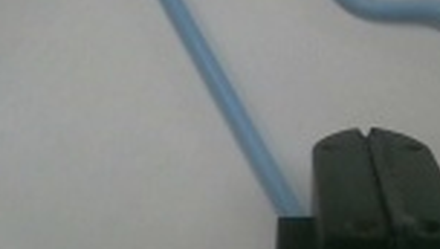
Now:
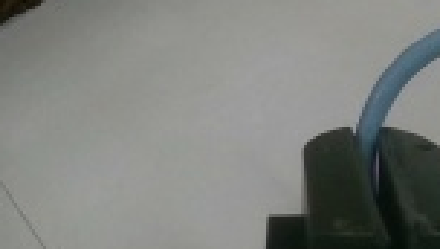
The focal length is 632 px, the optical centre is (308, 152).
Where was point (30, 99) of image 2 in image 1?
out of view
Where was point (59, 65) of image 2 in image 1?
out of view
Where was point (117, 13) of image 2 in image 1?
out of view
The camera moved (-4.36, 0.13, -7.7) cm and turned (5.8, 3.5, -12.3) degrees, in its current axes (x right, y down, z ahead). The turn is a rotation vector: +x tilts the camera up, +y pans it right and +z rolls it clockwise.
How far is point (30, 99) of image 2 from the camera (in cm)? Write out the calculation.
In image 1: out of view, so can't triangulate
Depth ~ 22.5 cm
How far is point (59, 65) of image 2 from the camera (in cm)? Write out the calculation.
In image 1: out of view, so can't triangulate
Depth ~ 23.2 cm
